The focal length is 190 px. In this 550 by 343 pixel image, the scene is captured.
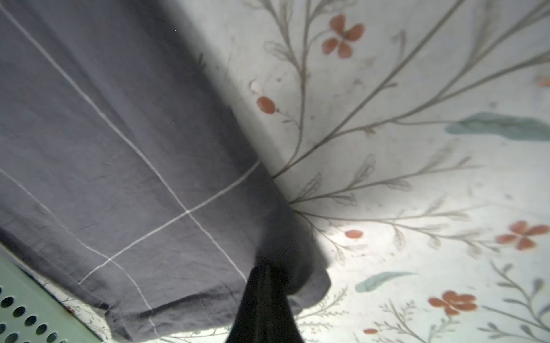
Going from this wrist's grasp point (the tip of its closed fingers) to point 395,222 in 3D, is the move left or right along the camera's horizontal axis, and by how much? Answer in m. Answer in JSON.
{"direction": "right", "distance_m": 0.060}

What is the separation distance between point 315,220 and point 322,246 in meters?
0.017

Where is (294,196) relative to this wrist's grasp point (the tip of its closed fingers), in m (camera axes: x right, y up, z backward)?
(0.013, 0.038, -0.002)

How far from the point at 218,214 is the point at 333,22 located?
9.0 centimetres

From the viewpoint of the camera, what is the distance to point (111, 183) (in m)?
0.098

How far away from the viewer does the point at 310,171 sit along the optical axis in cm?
9.0

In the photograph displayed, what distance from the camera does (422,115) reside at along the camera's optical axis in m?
0.071

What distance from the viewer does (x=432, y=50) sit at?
63mm

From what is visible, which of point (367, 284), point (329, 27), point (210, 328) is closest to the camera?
point (329, 27)

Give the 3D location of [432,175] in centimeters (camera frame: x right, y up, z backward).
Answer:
(6.7, -0.2, -7.9)

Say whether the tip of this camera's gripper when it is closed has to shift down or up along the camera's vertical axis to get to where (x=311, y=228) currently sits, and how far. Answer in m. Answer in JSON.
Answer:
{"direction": "up", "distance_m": 0.021}

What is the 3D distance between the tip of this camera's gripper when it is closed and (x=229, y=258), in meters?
0.028

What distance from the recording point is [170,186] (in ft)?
0.306

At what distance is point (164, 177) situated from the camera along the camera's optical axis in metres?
0.091

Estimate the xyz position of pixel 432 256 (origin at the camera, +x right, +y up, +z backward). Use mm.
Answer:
(81, -40, -94)

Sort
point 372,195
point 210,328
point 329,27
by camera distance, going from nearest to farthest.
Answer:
1. point 329,27
2. point 372,195
3. point 210,328

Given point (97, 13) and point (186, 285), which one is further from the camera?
point (186, 285)

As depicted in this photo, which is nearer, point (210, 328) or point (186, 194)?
point (186, 194)

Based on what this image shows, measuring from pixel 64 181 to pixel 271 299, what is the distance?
0.403ft

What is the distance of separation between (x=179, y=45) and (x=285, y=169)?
63 millimetres

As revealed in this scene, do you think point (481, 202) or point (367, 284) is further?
point (367, 284)

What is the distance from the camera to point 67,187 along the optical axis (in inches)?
4.18

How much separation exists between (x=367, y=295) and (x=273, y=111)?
114 millimetres

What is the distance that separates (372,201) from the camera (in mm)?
89

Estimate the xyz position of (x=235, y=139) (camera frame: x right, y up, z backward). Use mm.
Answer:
(-14, 12, -84)

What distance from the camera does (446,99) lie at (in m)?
0.067
